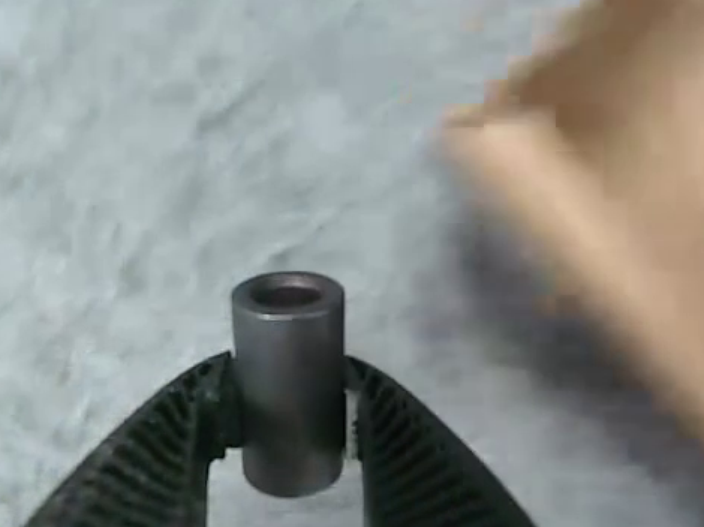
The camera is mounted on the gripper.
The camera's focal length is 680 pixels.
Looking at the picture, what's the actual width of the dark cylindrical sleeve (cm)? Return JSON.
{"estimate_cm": 2.0}
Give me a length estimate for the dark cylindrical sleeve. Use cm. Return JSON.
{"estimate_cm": 4.2}
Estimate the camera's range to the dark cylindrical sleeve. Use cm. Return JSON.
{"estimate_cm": 11.6}
